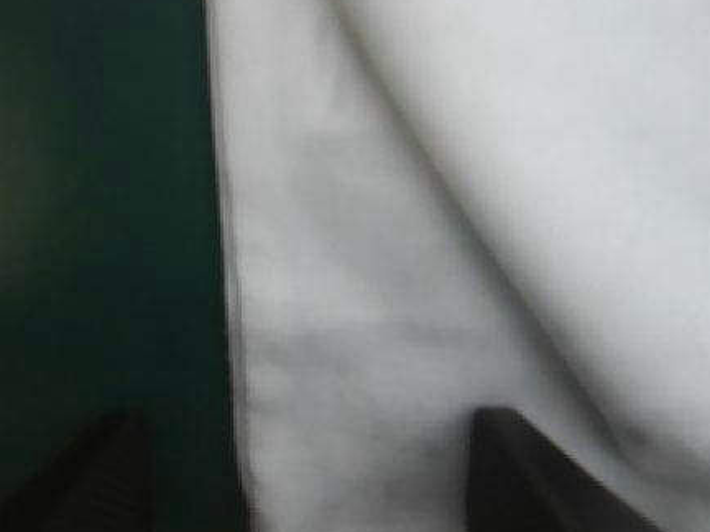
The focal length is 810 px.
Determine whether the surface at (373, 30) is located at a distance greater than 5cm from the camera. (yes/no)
Yes.
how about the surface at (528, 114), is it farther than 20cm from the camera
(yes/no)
No.
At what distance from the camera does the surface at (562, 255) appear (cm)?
It's about 10.5cm away.
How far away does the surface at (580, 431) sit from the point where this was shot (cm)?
About 12.3cm from the camera.
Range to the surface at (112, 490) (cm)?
Looks like 9.8cm.
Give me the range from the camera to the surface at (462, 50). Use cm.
The camera is 9.7cm from the surface at (462, 50).
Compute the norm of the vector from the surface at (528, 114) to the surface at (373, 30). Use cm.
About 2.1cm apart.
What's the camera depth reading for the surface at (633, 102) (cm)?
Maybe 10.2cm.
